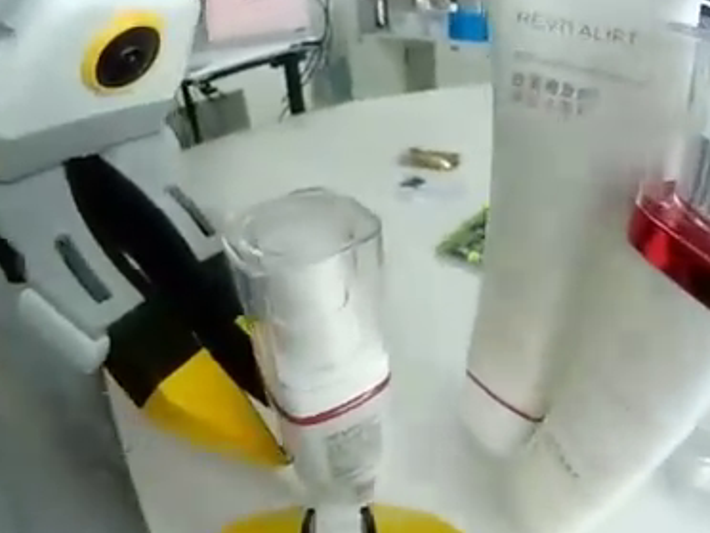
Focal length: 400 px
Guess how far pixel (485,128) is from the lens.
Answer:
It's about 56.8 cm away.
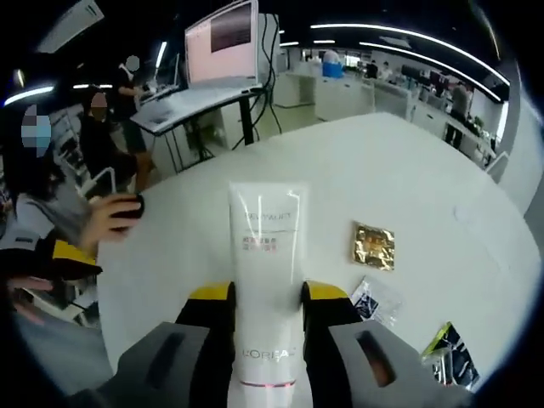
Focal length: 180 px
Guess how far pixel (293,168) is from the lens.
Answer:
It's about 33.0 cm away.
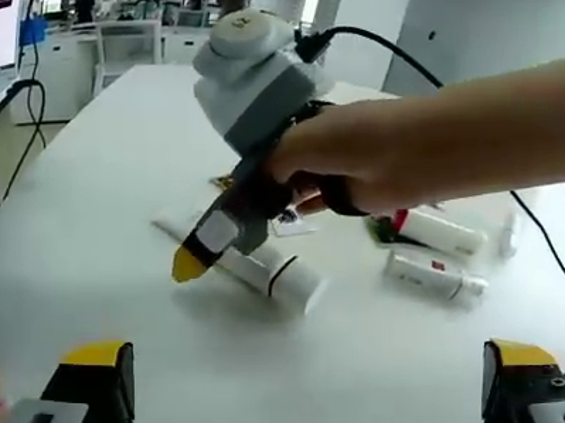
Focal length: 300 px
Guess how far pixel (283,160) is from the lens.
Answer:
It's about 16.2 cm away.
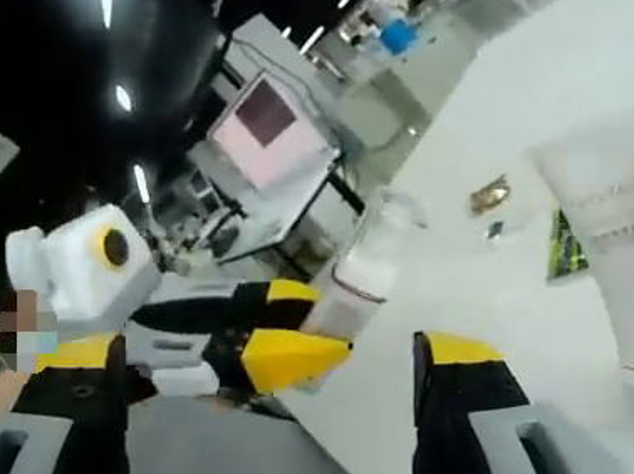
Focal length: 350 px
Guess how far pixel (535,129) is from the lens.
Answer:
It's about 45.3 cm away.
